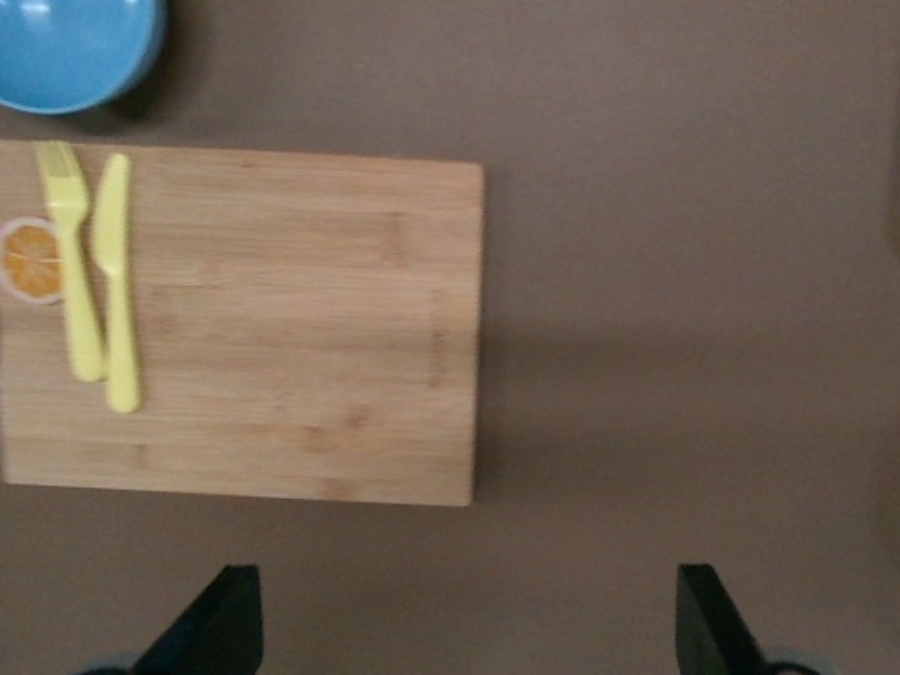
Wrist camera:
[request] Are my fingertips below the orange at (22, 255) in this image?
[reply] yes
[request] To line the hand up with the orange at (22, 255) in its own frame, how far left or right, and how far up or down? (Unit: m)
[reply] left: 0.313 m / up: 0.074 m
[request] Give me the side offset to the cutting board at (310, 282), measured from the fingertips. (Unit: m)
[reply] left: 0.126 m
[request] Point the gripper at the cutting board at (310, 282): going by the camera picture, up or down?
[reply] up
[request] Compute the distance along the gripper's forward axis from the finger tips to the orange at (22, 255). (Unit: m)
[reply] 0.300 m
